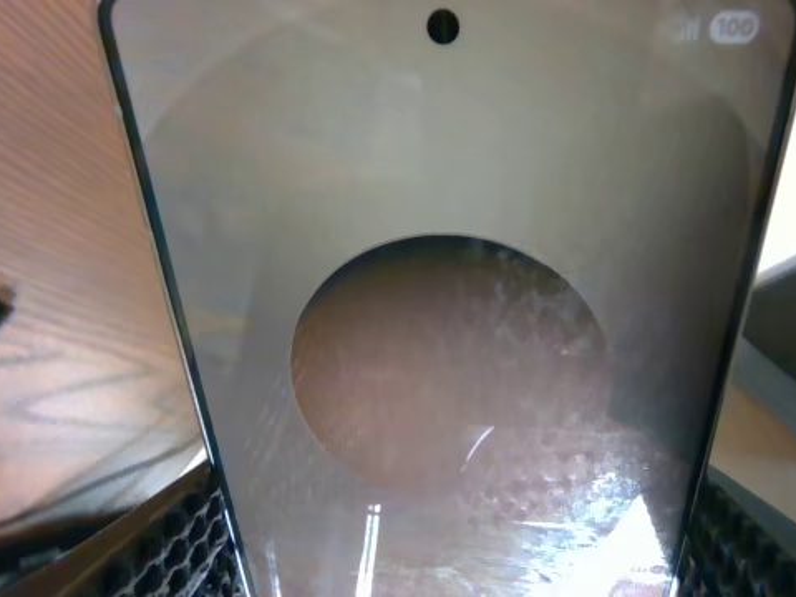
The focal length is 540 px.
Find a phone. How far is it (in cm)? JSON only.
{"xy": [458, 176], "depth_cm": 7.3}
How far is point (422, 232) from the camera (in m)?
0.077
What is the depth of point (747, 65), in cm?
6.6
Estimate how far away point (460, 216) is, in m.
0.076
